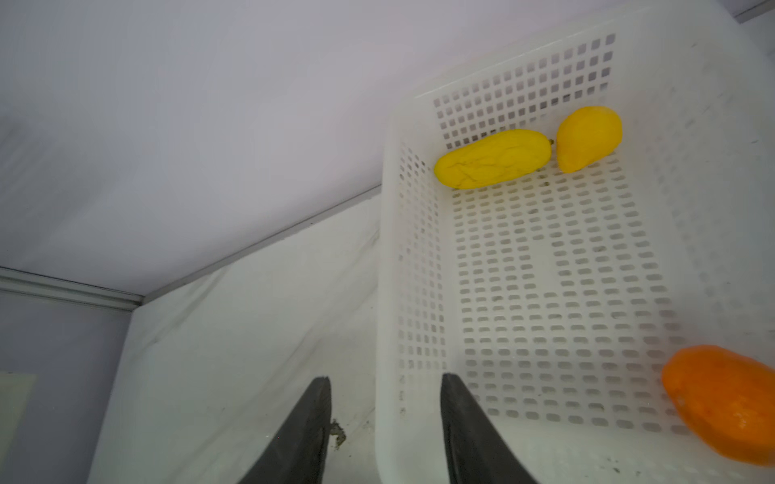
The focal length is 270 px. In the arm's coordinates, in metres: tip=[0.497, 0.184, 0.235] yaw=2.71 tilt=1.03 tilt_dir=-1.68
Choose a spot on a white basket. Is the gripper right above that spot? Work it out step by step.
White basket: at (388, 251)
Going straight down, the gripper lands at: (482, 386)
Error right in the image ~ -0.046 m
Error up in the image ~ 0.099 m
Image right, in the arm's axes = (cos(yaw), sin(yaw)) = (cos(2.71), sin(2.71)) = (-0.908, 0.418)
Image up, in the arm's axes = (-sin(yaw), cos(yaw)) = (-0.418, -0.908)
Move = error right * image right + error up * image up = -0.046 * (-0.908, 0.418) + 0.099 * (-0.418, -0.908) = (0.000, -0.109) m
Target = tip + move = (0.497, 0.184) + (0.000, -0.109) = (0.497, 0.075) m
Distance to move = sqrt(0.000**2 + (-0.109)**2) = 0.109 m
Lined up (within 0.02 m)? 0.109 >= 0.02, so no
